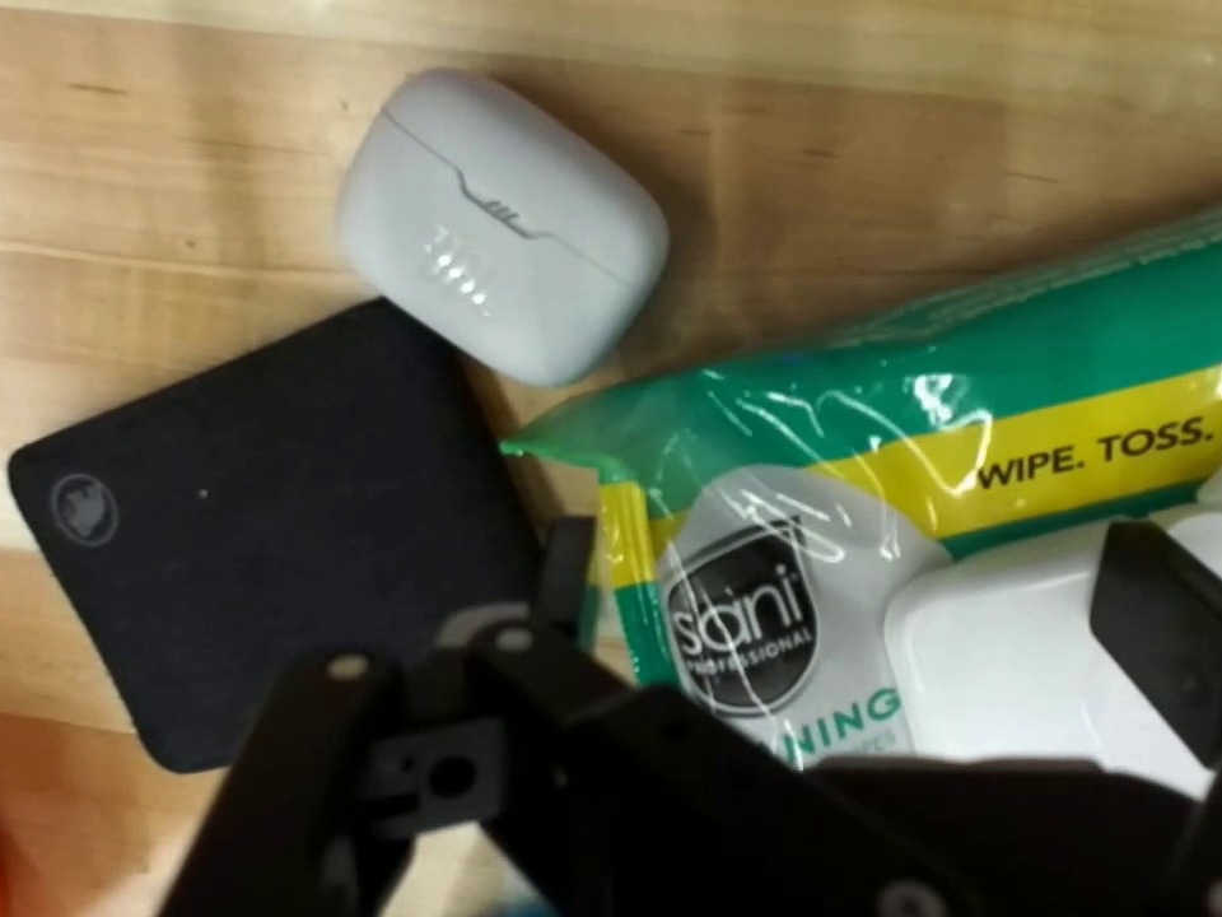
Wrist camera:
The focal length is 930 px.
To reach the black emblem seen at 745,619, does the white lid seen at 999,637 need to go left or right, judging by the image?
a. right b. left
b
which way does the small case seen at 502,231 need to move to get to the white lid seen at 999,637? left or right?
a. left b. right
b
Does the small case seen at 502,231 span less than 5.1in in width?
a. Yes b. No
a
